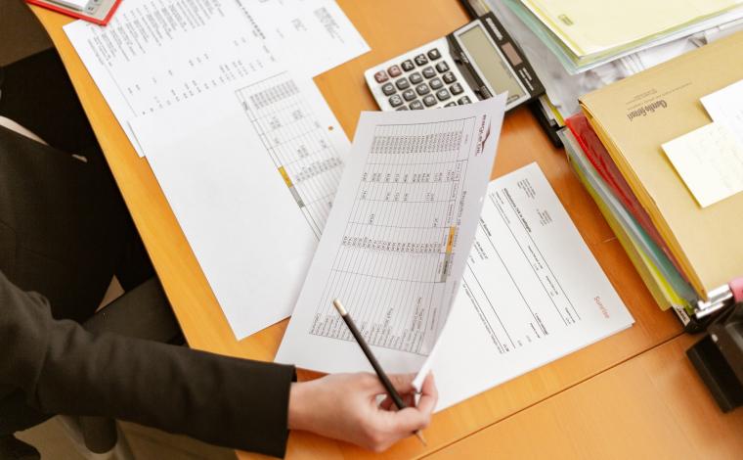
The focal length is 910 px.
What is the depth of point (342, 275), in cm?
93.3
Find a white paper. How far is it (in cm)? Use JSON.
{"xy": [395, 238], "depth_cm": 93.3}
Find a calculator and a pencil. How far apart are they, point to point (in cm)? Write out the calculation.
Calculator: at (456, 71), depth: about 102.7 cm
Pencil: at (373, 361), depth: about 85.1 cm
Offset across the image: about 31.5 cm
Depth offset = 102.7 - 85.1 = 17.6 cm
Distance = sqrt(offset across the image^2 + depth offset^2) = sqrt(31.5^2 + 17.6^2) = 36.1 cm
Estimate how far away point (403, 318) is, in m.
0.893
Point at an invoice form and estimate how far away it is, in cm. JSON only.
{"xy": [523, 293], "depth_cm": 93.8}
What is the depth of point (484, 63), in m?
1.025
